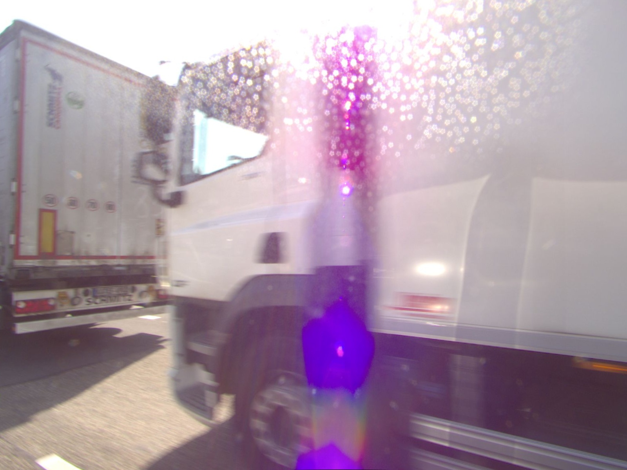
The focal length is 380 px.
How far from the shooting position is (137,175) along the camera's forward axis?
2474 millimetres

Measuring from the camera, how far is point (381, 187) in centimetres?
203

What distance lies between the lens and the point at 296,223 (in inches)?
85.1

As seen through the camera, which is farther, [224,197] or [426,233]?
[224,197]

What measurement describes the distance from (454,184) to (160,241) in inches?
86.2

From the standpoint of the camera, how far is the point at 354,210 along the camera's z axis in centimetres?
223

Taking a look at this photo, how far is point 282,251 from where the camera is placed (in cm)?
222

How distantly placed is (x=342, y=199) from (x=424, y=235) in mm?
638

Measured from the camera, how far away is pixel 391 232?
1988 mm

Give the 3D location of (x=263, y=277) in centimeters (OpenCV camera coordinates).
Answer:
(-29, 24, 225)

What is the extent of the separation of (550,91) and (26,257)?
18.6ft

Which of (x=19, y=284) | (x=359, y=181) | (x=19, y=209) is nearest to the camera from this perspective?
(x=359, y=181)

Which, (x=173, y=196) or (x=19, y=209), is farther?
(x=19, y=209)

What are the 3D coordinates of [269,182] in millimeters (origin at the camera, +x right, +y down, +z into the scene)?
(-267, -310, 2392)

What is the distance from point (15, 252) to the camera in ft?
15.8

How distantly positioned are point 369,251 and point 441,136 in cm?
93

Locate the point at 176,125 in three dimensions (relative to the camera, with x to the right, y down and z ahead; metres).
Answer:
(-0.98, -0.76, 2.86)

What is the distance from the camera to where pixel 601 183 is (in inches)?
48.1

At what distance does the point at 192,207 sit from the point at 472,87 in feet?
6.65

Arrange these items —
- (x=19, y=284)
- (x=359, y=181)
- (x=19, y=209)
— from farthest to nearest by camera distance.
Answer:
(x=19, y=284)
(x=19, y=209)
(x=359, y=181)

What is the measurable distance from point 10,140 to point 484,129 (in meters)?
5.54

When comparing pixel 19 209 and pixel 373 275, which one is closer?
pixel 373 275

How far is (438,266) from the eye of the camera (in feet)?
5.32
